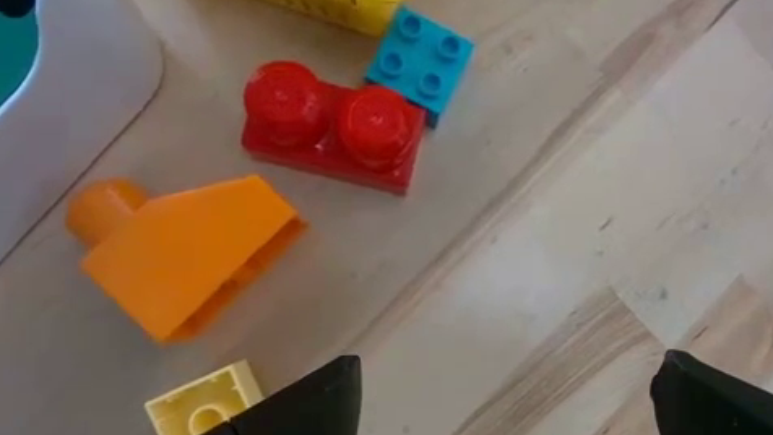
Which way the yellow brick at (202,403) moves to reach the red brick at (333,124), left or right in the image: right.
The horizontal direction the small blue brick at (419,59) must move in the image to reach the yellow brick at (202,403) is left.
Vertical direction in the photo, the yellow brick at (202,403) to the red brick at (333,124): up.
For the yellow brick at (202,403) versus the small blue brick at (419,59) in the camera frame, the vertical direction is down.
